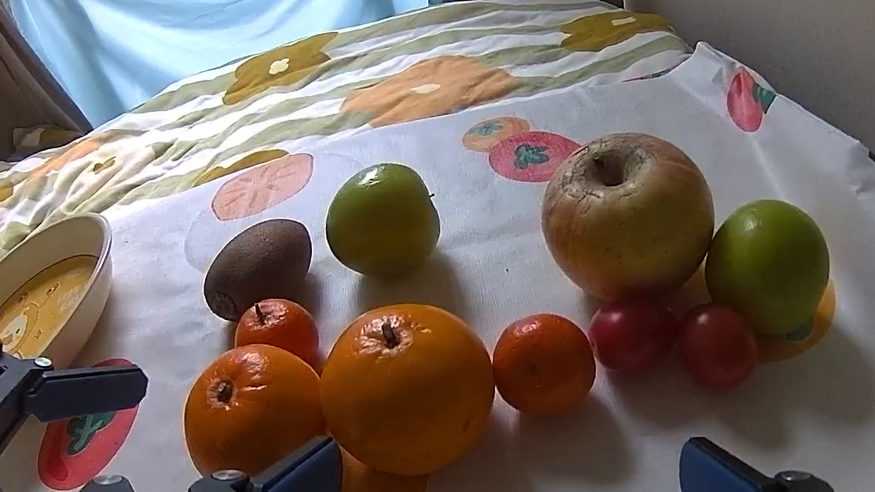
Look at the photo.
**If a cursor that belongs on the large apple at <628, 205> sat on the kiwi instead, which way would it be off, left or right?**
left

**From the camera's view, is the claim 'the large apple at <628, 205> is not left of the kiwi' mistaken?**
no

